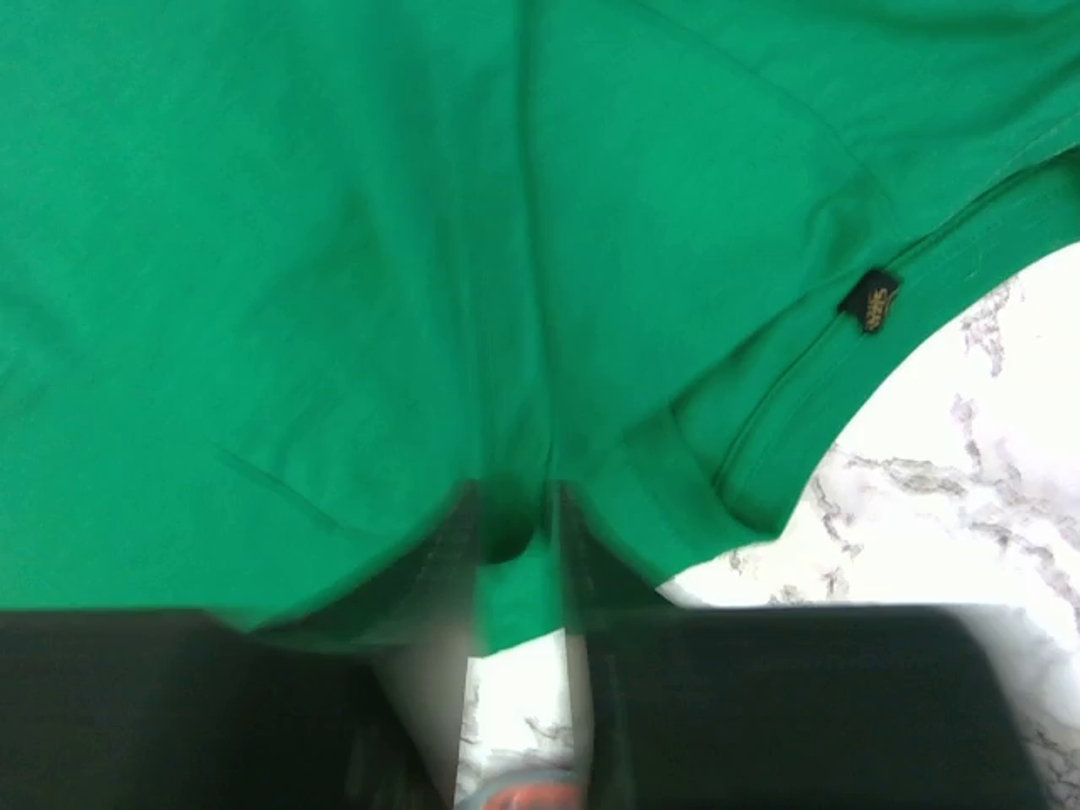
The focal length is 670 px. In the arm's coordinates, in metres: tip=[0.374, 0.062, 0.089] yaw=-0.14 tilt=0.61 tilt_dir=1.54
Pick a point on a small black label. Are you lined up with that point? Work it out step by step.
Small black label: at (868, 302)
Going straight down, the gripper lands at: (541, 412)
Gap right in the picture ≈ 0.099 m
Gap up in the picture ≈ 0.035 m
Picture right, in the arm's axes = (cos(yaw), sin(yaw)) = (cos(-0.14), sin(-0.14)) = (0.990, -0.140)
Picture up, in the arm's axes = (-sin(yaw), cos(yaw)) = (0.140, 0.990)
Move = gap right × picture right + gap up × picture up = 0.099 × (0.990, -0.140) + 0.035 × (0.140, 0.990) = (0.103, 0.021) m
Goal = tip + move = (0.374, 0.062) + (0.103, 0.021) = (0.477, 0.083) m
Distance to move = √(0.103² + 0.021²) = 0.105 m
Lined up (within 0.02 m)? 0.105 ≥ 0.02, so no
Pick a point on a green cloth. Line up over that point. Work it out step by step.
Green cloth: at (350, 260)
Going straight down, the gripper lands at: (541, 412)
Gap right in the picture ≈ -0.060 m
Gap up in the picture ≈ 0.048 m
Picture right, in the arm's axes = (cos(yaw), sin(yaw)) = (cos(-0.14), sin(-0.14)) = (0.990, -0.140)
Picture up, in the arm's axes = (-sin(yaw), cos(yaw)) = (0.140, 0.990)
Move = gap right × picture right + gap up × picture up = -0.060 × (0.990, -0.140) + 0.048 × (0.140, 0.990) = (-0.053, 0.056) m
Goal = tip + move = (0.374, 0.062) + (-0.053, 0.056) = (0.321, 0.118) m
Distance to move = √((-0.053)² + 0.056²) = 0.077 m
Lined up already (within 0.02 m)? 0.077 ≥ 0.02, so no
